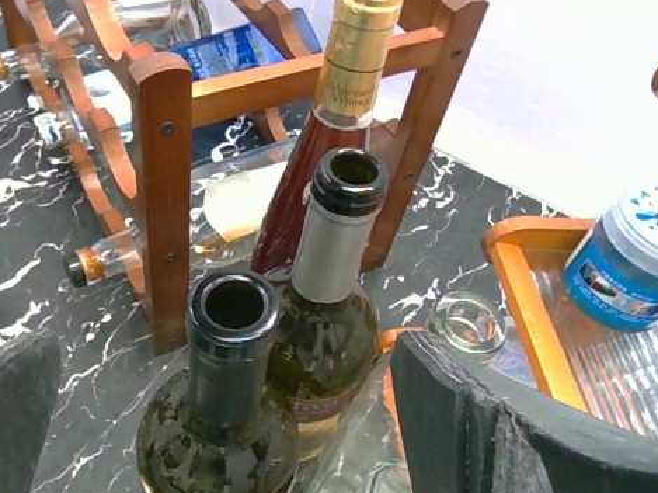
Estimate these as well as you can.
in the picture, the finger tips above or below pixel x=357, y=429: Above
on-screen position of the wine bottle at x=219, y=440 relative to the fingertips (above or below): Below
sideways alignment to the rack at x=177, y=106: Left 3 centimetres
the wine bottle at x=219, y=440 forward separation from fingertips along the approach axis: 2 centimetres
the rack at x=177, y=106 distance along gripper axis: 19 centimetres
